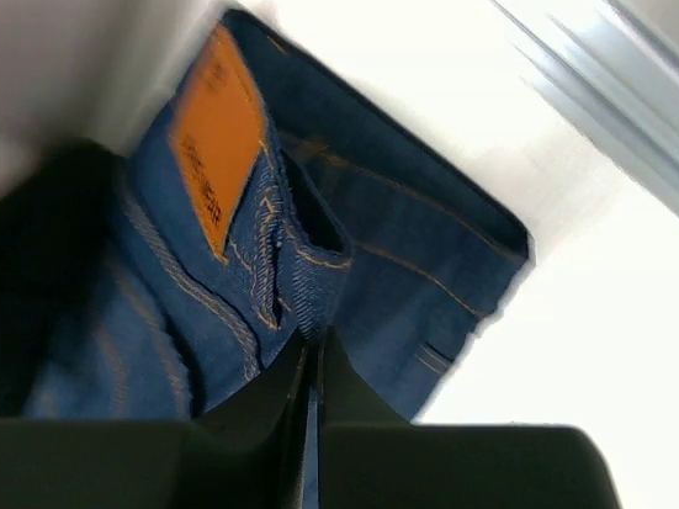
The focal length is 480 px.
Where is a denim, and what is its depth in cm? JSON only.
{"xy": [362, 234], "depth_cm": 25.7}
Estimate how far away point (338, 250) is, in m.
0.149
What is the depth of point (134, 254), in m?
0.272
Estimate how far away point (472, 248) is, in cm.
25.7
